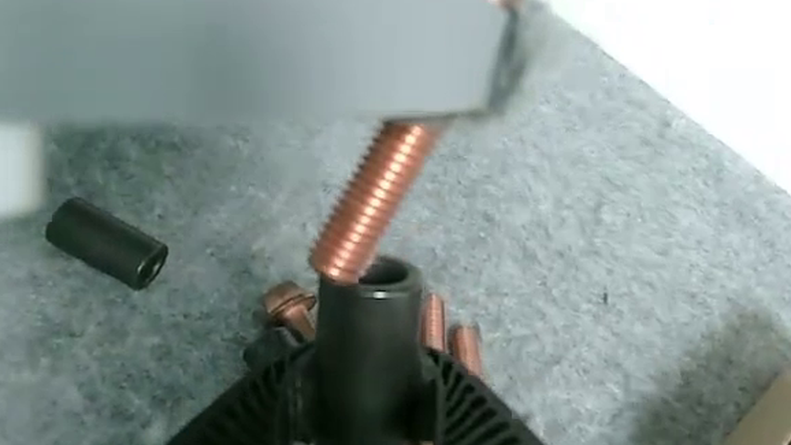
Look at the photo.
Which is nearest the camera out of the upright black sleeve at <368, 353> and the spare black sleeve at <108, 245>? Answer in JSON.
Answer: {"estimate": "upright black sleeve"}
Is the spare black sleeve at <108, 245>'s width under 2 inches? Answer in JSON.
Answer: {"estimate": true}
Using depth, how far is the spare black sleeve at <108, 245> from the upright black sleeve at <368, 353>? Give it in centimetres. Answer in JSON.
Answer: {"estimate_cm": 12.1}
